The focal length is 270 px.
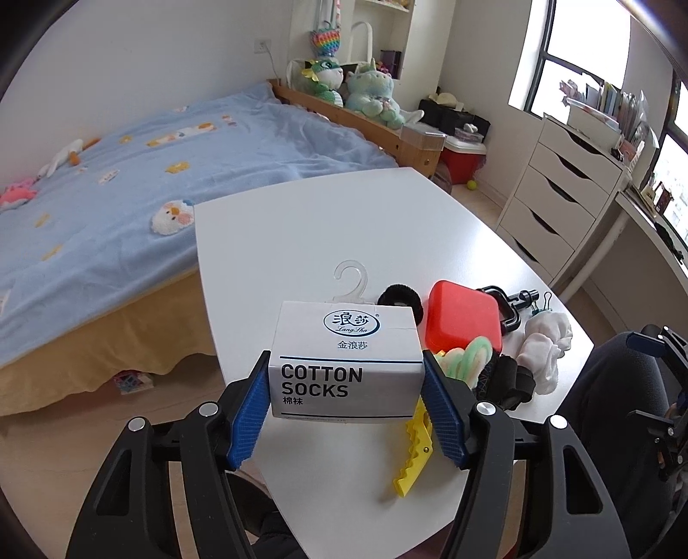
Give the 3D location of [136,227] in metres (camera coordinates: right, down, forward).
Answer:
(-0.349, -0.107, 0.324)

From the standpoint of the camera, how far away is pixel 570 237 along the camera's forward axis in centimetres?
66.5

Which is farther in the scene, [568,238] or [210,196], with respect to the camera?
[568,238]

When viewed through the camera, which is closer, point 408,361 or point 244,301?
point 408,361

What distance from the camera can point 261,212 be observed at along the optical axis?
0.276m

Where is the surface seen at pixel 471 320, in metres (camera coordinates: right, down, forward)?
(0.095, 0.022, 0.186)

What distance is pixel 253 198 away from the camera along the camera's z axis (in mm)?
295

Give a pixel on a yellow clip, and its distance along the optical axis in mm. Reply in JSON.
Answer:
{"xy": [415, 456], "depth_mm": 130}

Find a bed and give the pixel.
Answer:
(108, 194)

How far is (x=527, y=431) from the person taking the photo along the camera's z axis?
0.063 meters

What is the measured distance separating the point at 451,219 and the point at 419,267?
11.8 centimetres

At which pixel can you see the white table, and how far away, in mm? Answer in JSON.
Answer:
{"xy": [323, 224], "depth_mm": 272}

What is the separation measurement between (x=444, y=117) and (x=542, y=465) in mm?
1669

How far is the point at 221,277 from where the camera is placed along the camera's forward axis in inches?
8.34

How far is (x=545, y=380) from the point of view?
153 mm

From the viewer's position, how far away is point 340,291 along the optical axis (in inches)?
8.51

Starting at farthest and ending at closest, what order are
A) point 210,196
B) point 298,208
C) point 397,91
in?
point 397,91
point 210,196
point 298,208

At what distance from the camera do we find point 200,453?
0.053 meters

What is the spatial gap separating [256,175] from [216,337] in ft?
1.091

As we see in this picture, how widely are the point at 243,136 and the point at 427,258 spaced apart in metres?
0.720
